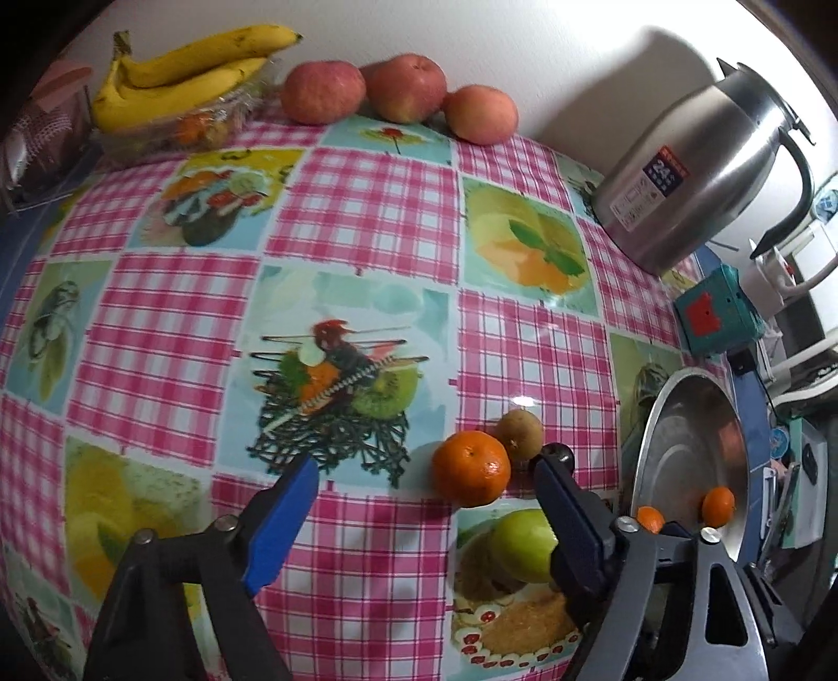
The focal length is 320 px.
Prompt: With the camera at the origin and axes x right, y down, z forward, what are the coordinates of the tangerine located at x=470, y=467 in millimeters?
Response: (20, 43, 135)

